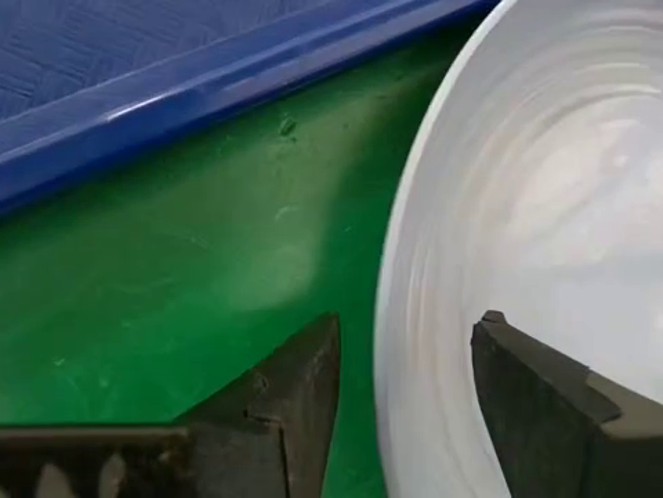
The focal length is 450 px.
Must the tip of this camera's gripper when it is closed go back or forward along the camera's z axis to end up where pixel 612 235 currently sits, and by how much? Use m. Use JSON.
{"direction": "forward", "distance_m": 0.029}

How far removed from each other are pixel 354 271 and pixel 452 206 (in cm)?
3.6

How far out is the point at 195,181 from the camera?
12.3 cm

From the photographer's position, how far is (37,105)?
0.374 feet

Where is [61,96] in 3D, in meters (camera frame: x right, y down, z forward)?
(-0.067, -0.038, 0.116)

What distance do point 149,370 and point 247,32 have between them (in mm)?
96

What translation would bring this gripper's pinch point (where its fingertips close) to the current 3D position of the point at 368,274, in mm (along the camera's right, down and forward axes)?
(-7, -12, 29)

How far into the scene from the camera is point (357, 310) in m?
0.135

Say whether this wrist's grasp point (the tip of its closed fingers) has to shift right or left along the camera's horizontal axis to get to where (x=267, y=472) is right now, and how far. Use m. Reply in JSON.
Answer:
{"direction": "left", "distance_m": 0.026}

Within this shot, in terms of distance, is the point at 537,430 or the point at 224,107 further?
the point at 224,107

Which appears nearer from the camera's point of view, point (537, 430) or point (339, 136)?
point (537, 430)

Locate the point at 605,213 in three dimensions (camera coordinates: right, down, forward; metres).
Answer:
(0.088, -0.011, 0.137)

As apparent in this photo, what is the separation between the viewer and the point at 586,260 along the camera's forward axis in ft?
0.443

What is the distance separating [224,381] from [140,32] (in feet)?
0.314

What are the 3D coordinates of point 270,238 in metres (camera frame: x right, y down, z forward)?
(-0.017, -0.003, 0.129)

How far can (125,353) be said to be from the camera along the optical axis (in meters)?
0.117

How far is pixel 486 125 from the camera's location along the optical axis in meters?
0.121

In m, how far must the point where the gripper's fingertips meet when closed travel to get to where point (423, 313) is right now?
0.008

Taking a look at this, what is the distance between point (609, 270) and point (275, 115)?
0.377ft

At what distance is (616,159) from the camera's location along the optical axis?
139 mm

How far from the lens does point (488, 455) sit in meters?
0.120

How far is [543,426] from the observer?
0.222ft

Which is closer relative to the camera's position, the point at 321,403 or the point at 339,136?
the point at 321,403

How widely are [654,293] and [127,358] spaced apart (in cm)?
16.2

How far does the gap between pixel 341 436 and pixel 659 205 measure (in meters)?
0.129
